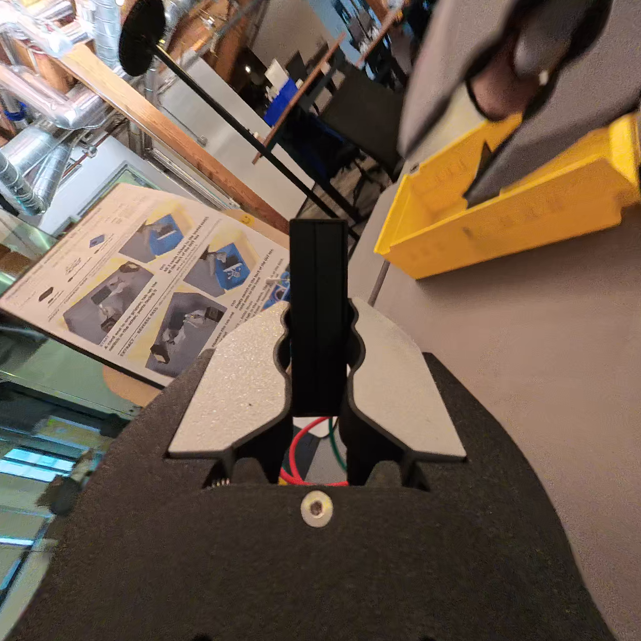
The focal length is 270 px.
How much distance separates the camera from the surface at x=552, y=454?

Roughly 9.3 in from the viewpoint.

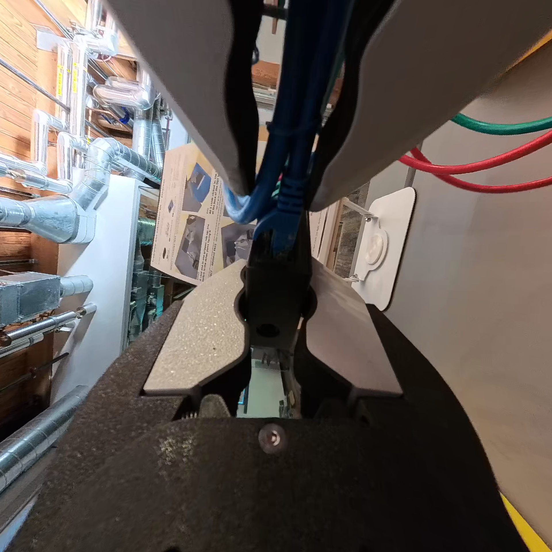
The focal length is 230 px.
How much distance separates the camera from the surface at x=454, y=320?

Roughly 10.8 in from the viewpoint.

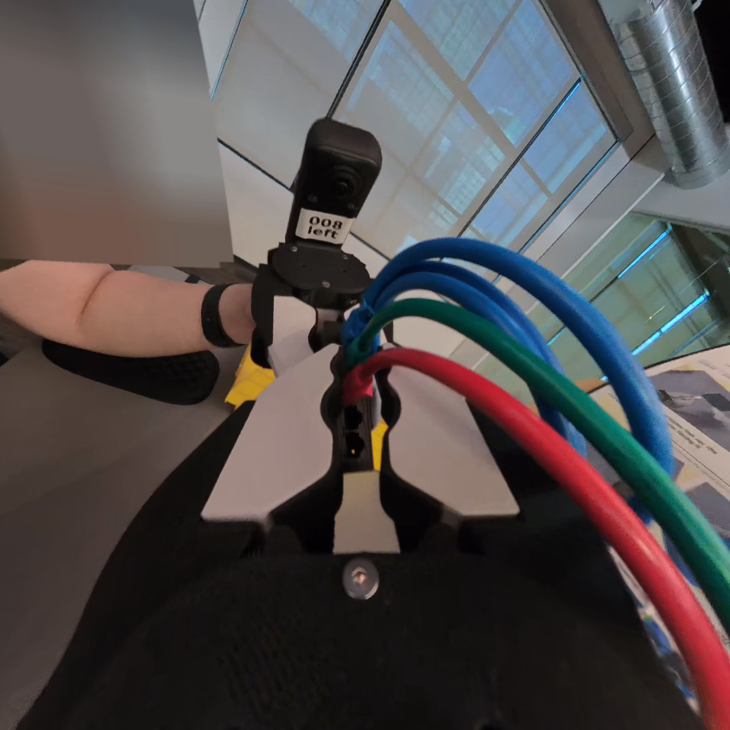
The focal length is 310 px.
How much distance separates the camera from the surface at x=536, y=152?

Roughly 108.8 in from the viewpoint.

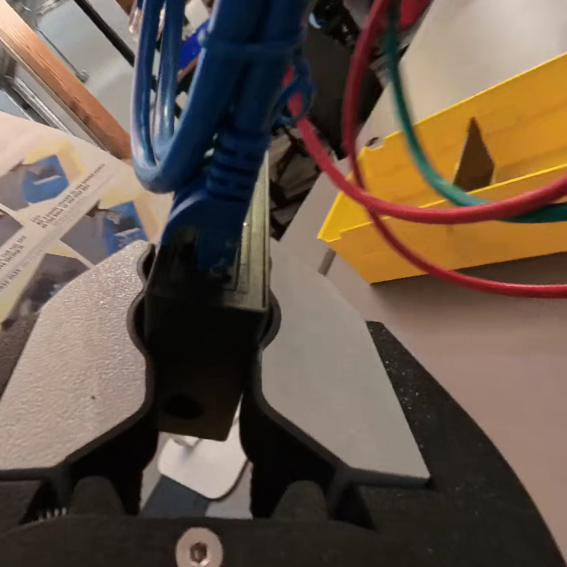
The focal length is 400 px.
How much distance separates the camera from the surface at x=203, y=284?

Roughly 3.2 in from the viewpoint.

